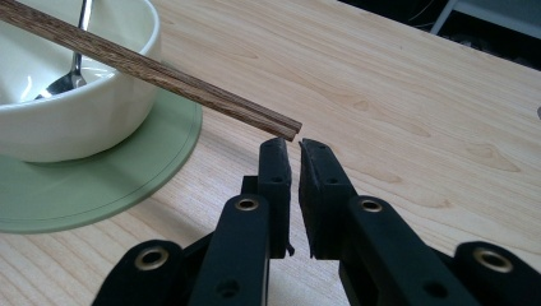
[INFO] nearer of the spot at <417, 227> and the spot at <533, 190>: The spot at <417, 227>
[INFO] depth margin the spot at <518, 35> over the spot at <374, 27>: 42 inches
[INFO] the spot at <153, 151> distance from lens: 7 inches
[INFO] depth to the spot at <86, 106>: 5 inches
[INFO] range to the spot at <181, 50>: 10 inches
[INFO] 3D dist the spot at <374, 27> to the spot at <86, 106>: 12 inches
